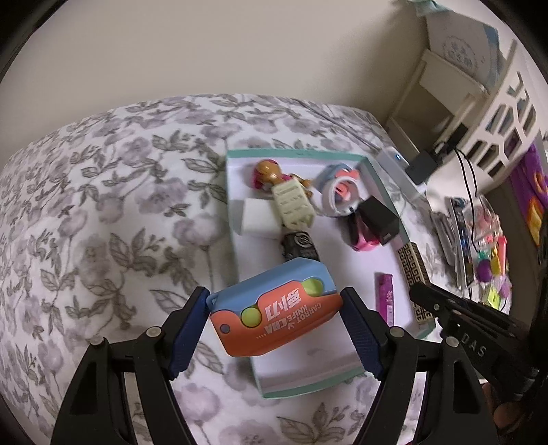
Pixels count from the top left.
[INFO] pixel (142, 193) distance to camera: 0.246 m
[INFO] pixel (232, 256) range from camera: 0.230 m
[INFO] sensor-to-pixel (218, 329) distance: 0.095 m
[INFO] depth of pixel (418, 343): 0.064 m
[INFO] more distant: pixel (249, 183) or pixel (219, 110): pixel (219, 110)
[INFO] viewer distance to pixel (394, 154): 0.344 m
